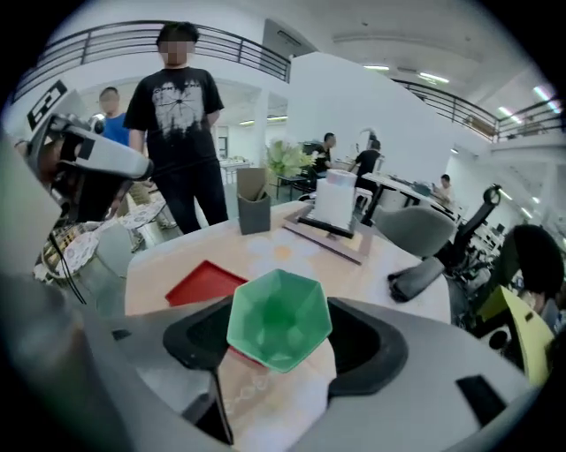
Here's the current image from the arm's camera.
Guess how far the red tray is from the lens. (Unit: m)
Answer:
The camera is 0.20 m from the red tray.
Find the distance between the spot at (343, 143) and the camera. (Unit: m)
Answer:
The spot at (343, 143) sits about 2.37 m away.
